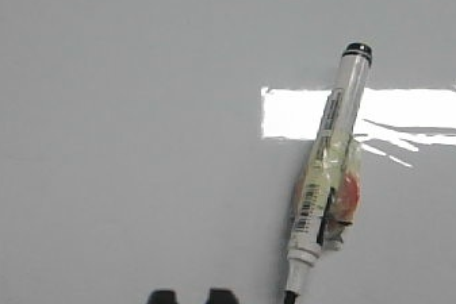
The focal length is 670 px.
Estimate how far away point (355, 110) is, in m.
0.327
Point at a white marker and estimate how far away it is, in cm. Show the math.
Position in the image: (325, 165)
Opposite edges: (305, 171), (342, 181)
Apparent size = √((342 − 305)² + (181 − 171)²) = 38 px
Actual size ≈ 1.8 cm
Depth = focal length × actual size ÷ apparent size = 670 × 1.8 ÷ 38 = 31.7 cm
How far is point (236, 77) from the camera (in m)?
0.360
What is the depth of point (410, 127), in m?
0.345
